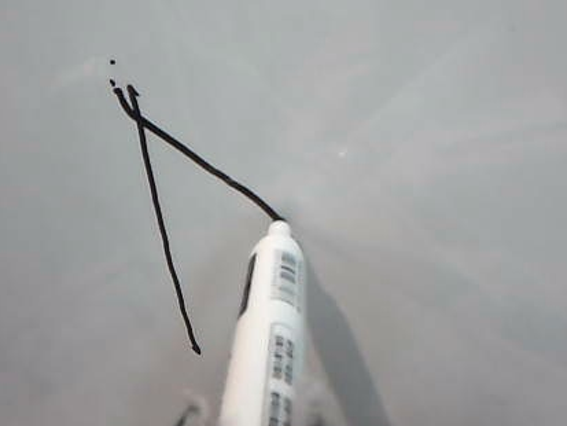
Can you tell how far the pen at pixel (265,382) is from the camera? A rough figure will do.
11cm.

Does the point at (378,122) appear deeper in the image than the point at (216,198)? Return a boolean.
False

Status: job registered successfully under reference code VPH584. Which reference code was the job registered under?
The job was registered under reference code VPH584.

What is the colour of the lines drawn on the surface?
Black

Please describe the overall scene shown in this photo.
A white marker with printed labelling extends from the bottom of the view, with its tip against a pale grey surface. Two dark lines cross near the upper left, with a couple of small dots close by. The marker casts a soft shadow to its right.

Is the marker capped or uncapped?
Uncapped

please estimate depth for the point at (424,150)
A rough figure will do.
17cm.

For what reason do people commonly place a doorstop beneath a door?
People commonly use a doorstop to keep a door from swinging shut.

